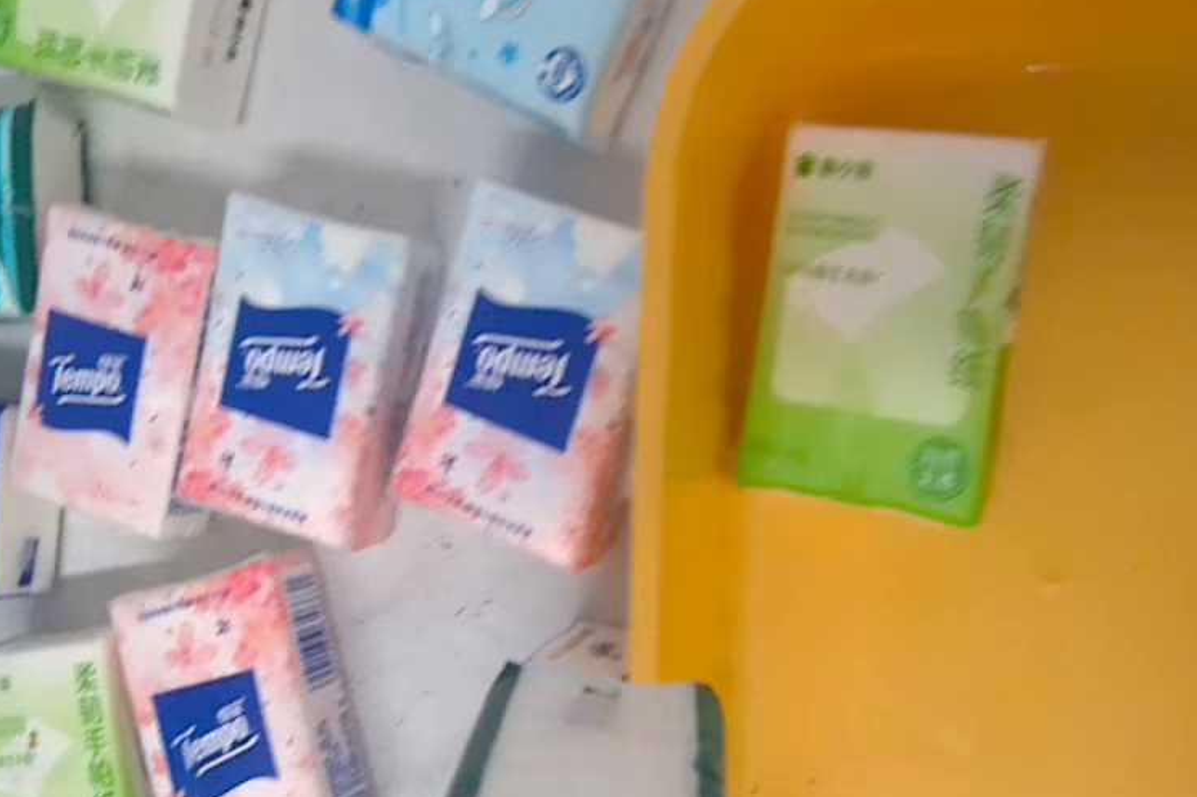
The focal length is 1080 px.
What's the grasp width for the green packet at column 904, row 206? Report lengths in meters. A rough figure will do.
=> about 0.05 m
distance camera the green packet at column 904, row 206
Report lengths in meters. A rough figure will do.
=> about 0.22 m
